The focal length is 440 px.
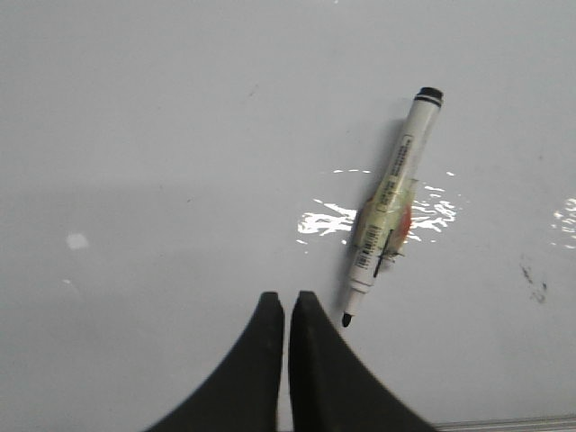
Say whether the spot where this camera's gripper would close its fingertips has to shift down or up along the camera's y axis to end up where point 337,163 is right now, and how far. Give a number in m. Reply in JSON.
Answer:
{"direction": "up", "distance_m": 0.054}

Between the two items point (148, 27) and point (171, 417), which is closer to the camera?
point (171, 417)

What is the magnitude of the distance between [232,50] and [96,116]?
0.087m

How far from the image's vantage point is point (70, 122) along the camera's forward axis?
256 millimetres

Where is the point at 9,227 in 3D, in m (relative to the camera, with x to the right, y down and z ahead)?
(-0.157, 0.016, 0.253)

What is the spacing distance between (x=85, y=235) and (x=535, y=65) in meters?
0.285

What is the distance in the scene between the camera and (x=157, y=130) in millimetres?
259

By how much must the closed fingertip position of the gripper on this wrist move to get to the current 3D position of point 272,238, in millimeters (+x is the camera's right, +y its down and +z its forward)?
(-9, -10, 144)

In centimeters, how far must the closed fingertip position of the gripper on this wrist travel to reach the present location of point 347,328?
15.7

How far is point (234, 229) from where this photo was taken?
0.259m

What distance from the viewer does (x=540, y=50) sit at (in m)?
0.272

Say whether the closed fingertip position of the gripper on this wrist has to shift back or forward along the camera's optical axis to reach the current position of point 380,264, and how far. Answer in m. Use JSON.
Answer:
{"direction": "forward", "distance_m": 0.124}

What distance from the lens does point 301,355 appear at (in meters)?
0.088

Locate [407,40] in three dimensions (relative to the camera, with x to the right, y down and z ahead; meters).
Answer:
(0.071, -0.094, 0.268)

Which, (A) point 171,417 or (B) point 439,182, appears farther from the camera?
(B) point 439,182

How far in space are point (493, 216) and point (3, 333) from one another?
29.1cm

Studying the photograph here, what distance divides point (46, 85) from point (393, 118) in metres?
0.202

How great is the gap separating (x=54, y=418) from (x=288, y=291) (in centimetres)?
14.8

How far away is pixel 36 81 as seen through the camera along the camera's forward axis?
25.6 centimetres

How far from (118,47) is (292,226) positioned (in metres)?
0.145

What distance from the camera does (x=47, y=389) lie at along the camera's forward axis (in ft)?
0.824

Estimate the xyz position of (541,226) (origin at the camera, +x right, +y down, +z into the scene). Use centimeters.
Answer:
(15.2, 1.7, 27.0)

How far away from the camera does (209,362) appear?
0.256m

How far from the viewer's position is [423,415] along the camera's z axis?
0.266 metres
